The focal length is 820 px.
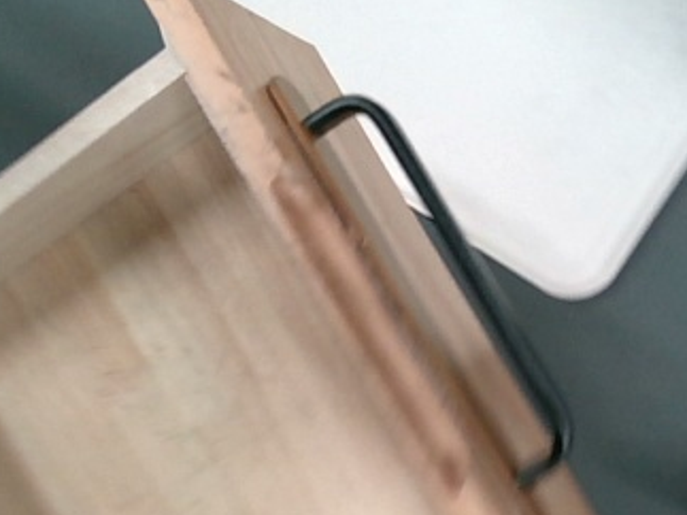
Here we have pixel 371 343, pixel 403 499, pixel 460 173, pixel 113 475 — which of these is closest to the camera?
pixel 371 343

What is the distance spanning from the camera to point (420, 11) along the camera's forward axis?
580 millimetres

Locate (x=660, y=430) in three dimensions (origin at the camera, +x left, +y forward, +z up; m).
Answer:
(-0.220, 0.546, -0.120)

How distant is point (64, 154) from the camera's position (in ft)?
1.093

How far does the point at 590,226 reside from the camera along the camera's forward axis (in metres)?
0.553

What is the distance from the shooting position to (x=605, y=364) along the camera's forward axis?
21.89 inches

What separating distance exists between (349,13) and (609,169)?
21.3 cm

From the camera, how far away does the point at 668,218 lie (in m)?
0.536

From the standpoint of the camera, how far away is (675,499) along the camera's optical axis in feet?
1.789

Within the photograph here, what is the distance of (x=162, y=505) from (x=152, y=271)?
0.369 ft

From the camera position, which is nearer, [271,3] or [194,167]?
[194,167]

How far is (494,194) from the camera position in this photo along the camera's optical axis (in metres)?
0.573

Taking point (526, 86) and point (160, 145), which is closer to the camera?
point (160, 145)

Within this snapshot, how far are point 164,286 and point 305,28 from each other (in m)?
0.290

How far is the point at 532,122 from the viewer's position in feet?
1.838

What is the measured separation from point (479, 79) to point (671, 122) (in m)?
0.131

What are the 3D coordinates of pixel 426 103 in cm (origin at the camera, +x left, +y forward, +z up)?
(-5.9, 58.3, 10.7)

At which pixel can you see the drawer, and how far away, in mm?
(186, 433), 388 mm
